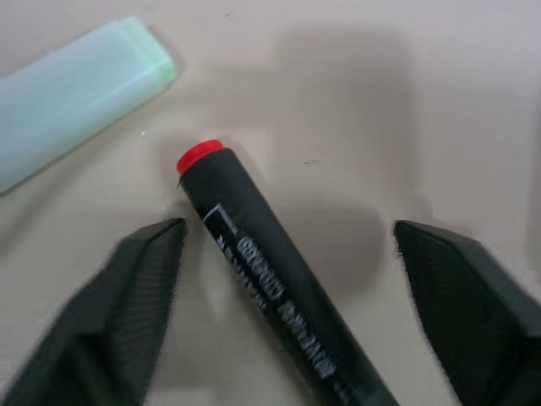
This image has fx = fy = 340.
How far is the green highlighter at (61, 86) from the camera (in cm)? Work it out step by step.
Real size ≈ 2.7 cm
Edge pixels: (43, 57), (92, 135)
Apparent size = √((92 - 43)² + (135 - 57)²) = 92 px
Distance from the camera = focal length · real size / apparent size = 340 · 2.7 / 92 = 10.0 cm
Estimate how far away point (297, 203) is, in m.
0.10
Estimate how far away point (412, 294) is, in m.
0.09
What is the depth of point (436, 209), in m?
0.11
